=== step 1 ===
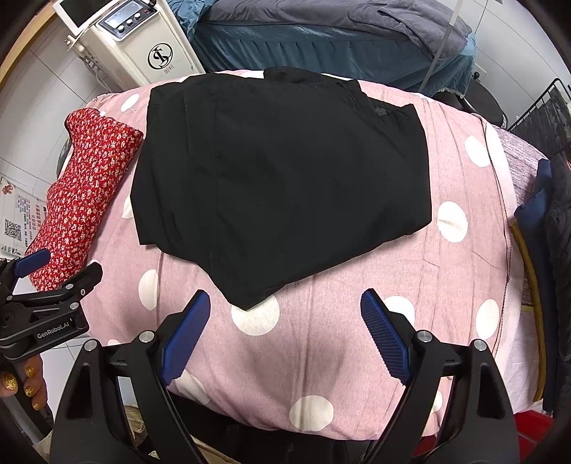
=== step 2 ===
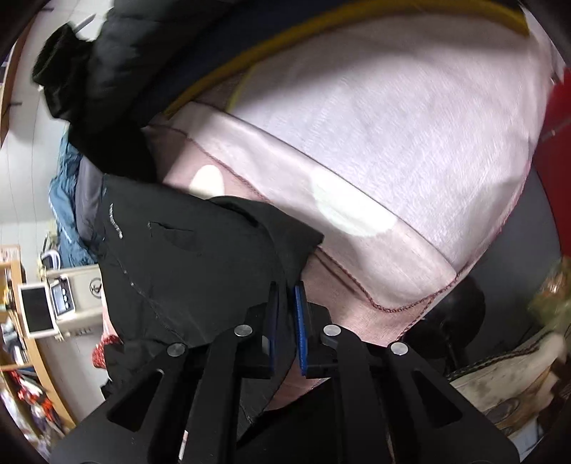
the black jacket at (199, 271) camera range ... 0.227 m
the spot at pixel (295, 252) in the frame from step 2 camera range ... 0.168 m
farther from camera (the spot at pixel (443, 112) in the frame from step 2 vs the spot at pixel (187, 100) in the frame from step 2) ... the spot at pixel (187, 100) in the frame from step 2
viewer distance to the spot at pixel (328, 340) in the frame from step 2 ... 0.076 m
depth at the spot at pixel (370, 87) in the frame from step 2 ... 0.156 m
